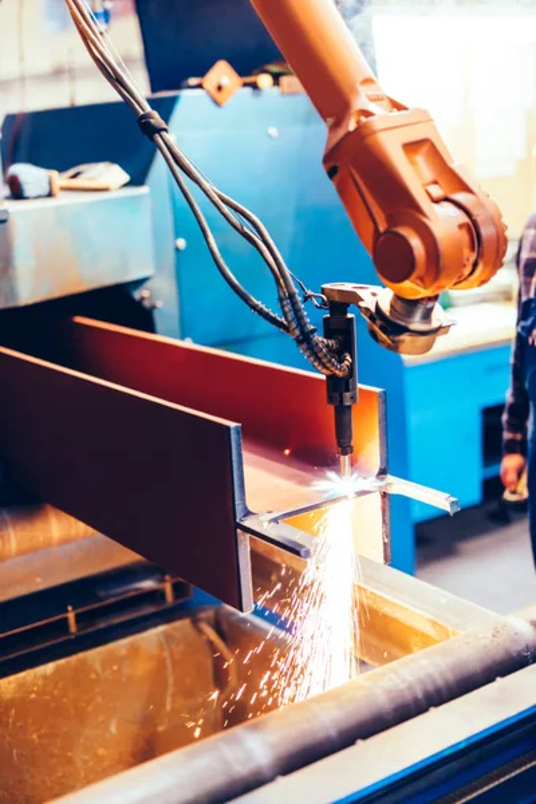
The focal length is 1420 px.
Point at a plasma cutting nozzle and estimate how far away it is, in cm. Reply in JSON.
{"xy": [343, 383], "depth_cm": 246.7}
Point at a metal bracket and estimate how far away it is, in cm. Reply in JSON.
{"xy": [393, 316], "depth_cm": 229.6}
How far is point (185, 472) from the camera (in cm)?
274.7
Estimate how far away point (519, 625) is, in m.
2.795
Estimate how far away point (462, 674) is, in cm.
264.5
